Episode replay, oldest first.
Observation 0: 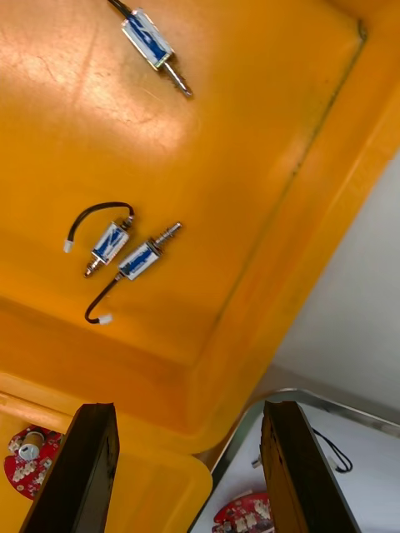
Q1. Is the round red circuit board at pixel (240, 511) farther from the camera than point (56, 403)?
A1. Yes.

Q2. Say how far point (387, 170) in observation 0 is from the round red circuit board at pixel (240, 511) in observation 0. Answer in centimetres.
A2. 31.8

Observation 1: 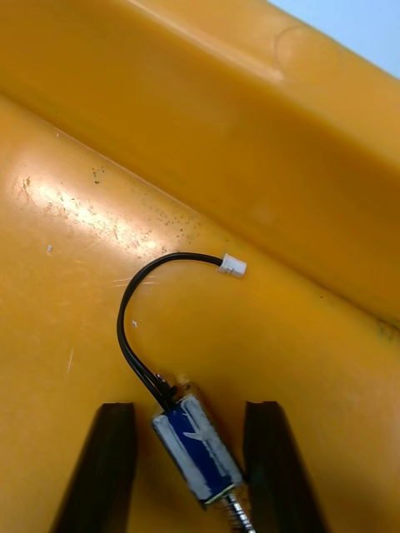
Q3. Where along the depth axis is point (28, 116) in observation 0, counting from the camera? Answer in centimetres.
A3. 21.3

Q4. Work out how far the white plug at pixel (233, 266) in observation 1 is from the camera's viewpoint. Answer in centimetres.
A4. 11.1

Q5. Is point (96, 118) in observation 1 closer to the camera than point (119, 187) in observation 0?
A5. Yes.

